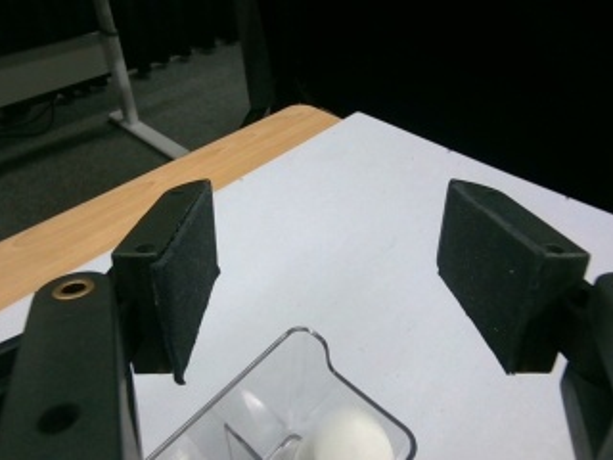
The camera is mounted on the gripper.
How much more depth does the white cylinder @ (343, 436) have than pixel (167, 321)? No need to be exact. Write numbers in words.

eighty-one millimetres

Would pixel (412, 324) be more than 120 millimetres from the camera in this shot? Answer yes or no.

yes

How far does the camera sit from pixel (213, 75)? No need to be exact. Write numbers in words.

two thousand two hundred seven millimetres

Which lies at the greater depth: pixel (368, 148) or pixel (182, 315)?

pixel (368, 148)

